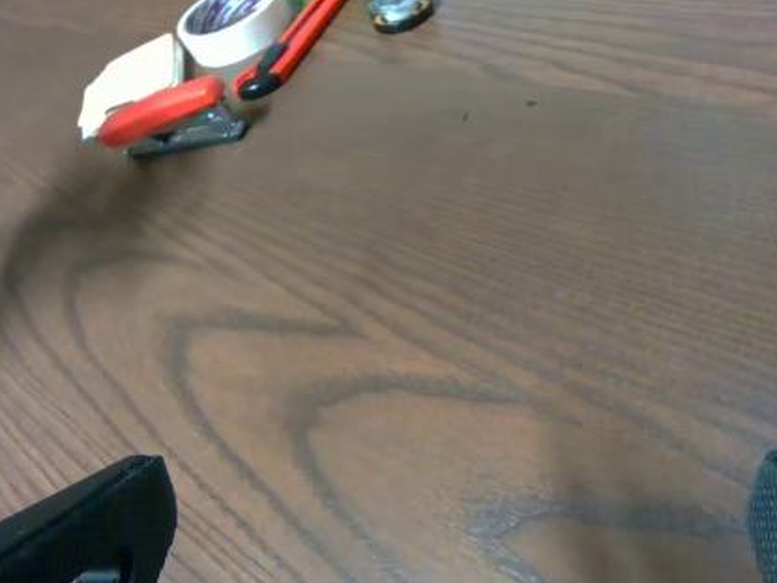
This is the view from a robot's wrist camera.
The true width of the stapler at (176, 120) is 4 cm.
